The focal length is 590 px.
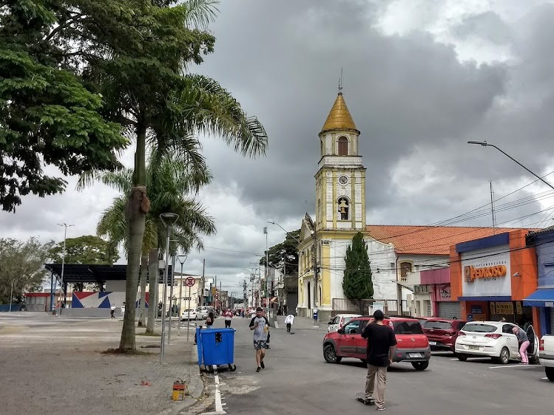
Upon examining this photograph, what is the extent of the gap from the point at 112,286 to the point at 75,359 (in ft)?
162

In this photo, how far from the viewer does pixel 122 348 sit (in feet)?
57.6

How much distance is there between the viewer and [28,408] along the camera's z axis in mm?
8853

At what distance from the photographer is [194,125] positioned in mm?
18216

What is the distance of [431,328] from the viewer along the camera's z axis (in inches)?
946

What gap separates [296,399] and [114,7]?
9.03m

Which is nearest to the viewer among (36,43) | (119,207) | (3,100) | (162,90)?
(3,100)

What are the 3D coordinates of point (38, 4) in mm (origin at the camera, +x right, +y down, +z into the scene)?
(-4648, -3978, 11256)

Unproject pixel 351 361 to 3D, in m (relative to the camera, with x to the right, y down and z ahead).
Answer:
(2.37, 4.90, 18.78)

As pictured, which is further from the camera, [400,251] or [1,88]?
[400,251]

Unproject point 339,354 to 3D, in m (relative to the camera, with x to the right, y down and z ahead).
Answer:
(1.89, 4.45, 17.79)

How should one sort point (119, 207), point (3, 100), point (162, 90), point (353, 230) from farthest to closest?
point (353, 230)
point (119, 207)
point (162, 90)
point (3, 100)

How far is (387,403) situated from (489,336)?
1047 centimetres

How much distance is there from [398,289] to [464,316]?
23932 mm

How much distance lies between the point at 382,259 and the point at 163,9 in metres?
49.2

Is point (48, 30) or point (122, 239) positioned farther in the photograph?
point (122, 239)

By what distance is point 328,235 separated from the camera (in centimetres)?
6027

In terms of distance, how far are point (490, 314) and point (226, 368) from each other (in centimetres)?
2233

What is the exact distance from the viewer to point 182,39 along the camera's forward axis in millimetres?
14650

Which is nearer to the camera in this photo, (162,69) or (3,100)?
(3,100)

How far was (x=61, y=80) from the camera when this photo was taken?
40.1 feet

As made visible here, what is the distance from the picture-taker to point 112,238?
99.5ft

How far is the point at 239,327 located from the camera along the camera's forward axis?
46755mm
